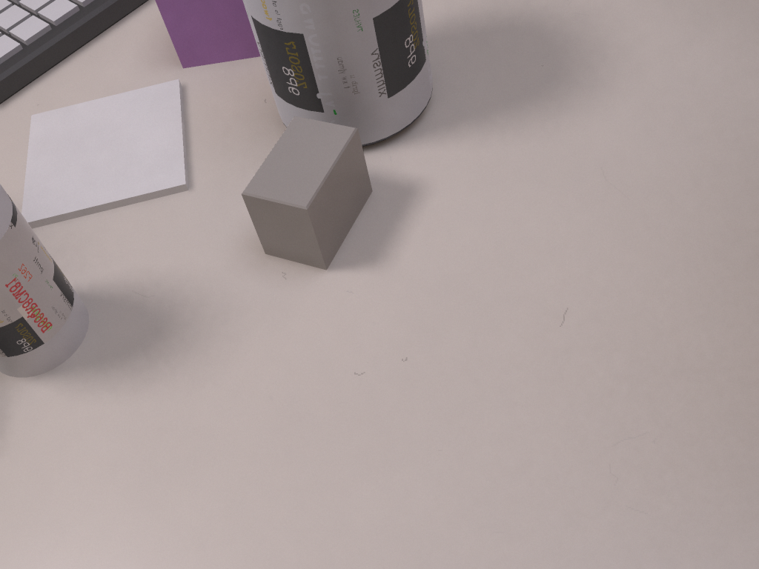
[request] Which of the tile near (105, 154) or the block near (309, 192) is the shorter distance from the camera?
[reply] block
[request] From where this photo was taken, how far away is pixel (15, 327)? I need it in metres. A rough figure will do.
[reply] 0.33
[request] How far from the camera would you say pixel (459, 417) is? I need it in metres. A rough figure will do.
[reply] 0.31
